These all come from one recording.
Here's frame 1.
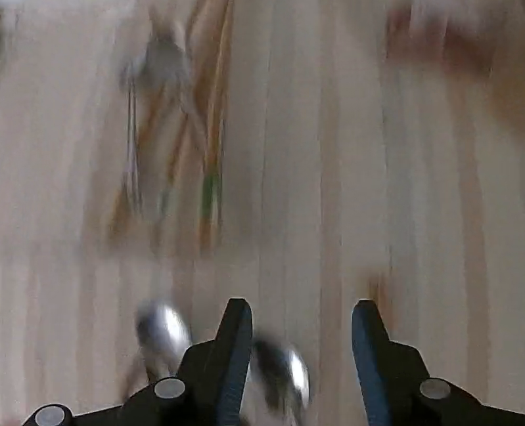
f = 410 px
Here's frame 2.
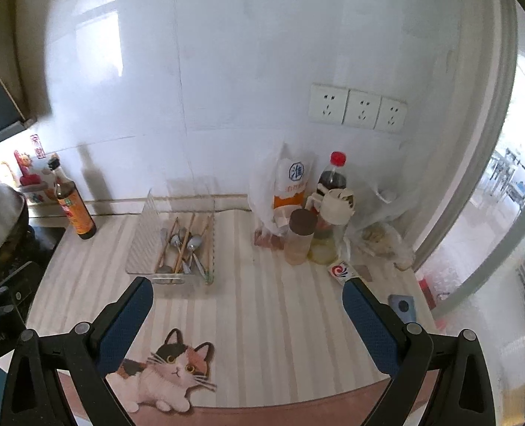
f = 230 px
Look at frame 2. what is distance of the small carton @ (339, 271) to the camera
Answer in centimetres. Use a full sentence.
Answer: The distance between the camera and the small carton @ (339, 271) comes out to 44.4 cm.
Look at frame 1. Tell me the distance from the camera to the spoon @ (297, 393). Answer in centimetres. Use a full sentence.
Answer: The estimated depth of the spoon @ (297, 393) from the camera is 21.6 cm.
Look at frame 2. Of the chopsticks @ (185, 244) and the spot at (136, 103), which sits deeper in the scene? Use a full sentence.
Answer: Of the two, the chopsticks @ (185, 244) and the spot at (136, 103), the farther is the chopsticks @ (185, 244).
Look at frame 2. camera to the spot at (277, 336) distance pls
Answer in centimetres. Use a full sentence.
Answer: The estimated depth of the spot at (277, 336) from the camera is 34.7 cm.
